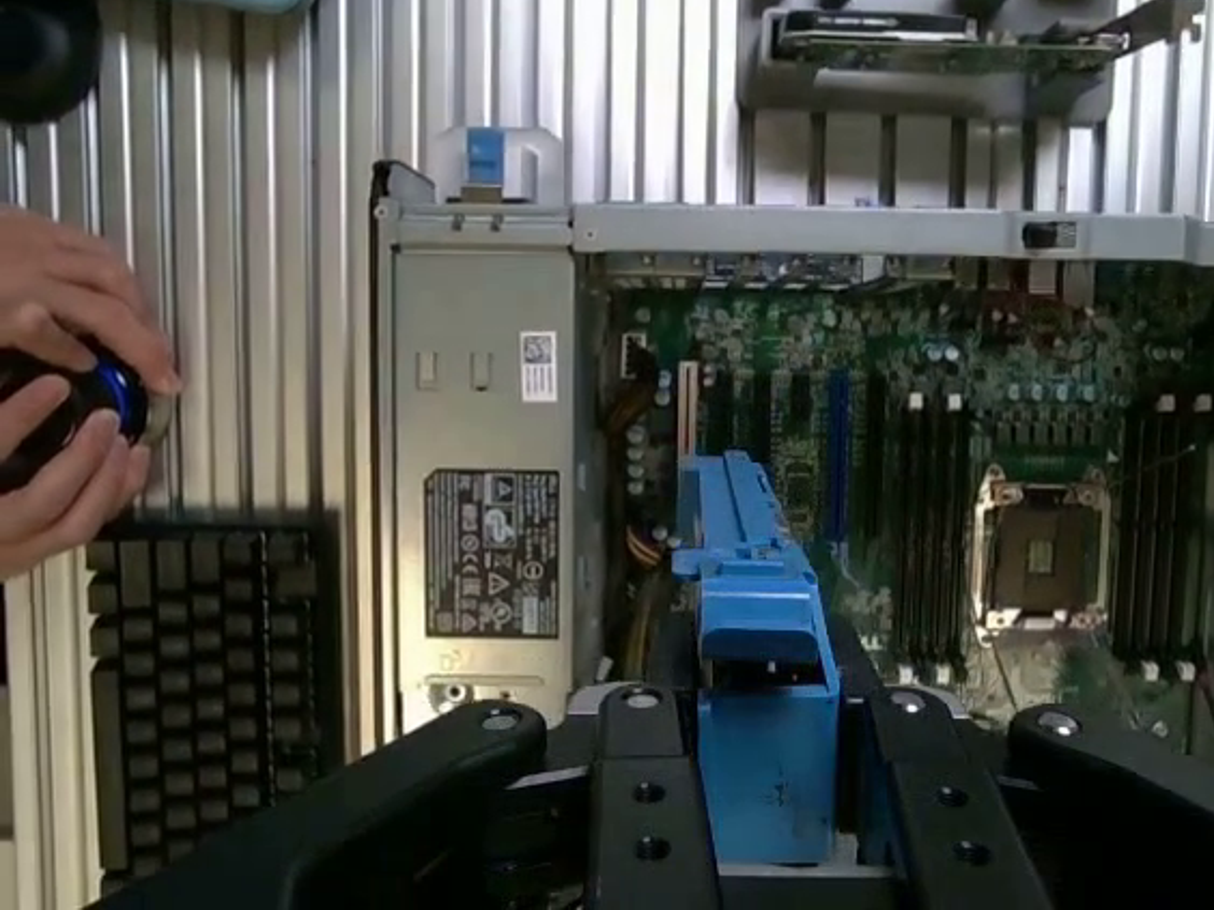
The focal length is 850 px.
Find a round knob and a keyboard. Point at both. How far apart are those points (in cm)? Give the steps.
Round knob: at (87, 403), depth ≈ 43.4 cm
Keyboard: at (207, 687), depth ≈ 46.0 cm
Difference in the image plane ≈ 16.3 cm
Depth difference = 46.0 - 43.4 = 2.6 cm
Distance = √(difference in the image plane² + depth difference²) = √(16.3² + 2.6²) = 16.5 cm
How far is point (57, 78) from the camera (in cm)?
45.8
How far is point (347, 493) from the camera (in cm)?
48.5
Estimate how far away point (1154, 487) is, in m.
0.466
